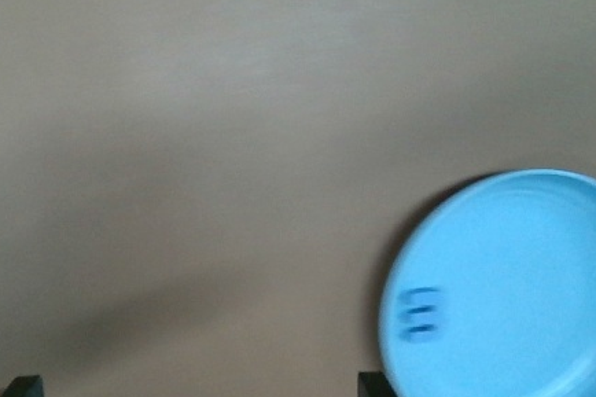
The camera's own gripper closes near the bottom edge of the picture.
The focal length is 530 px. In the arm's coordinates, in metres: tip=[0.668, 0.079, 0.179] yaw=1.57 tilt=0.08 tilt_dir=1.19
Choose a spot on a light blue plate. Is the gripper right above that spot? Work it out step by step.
Light blue plate: pixel (526, 301)
Where the gripper would land: (197, 239)
Gap right in the image: about 0.231 m
Gap up in the image: about -0.054 m
Image right, in the arm's axes = (cos(yaw), sin(yaw)) = (cos(1.57), sin(1.57)) = (0.001, 1.000)
Image up, in the arm's axes = (-sin(yaw), cos(yaw)) = (-1.000, 0.001)
Move = gap right * image right + gap up * image up = 0.231 * (0.001, 1.000) + (-0.054) * (-1.000, 0.001) = (0.054, 0.231) m
Target = tip + move = (0.668, 0.079) + (0.054, 0.231) = (0.722, 0.310) m
Length of the move = sqrt(0.054^2 + 0.231^2) = 0.237 m
Lined up (within 0.02 m)? 0.237 >= 0.02, so no
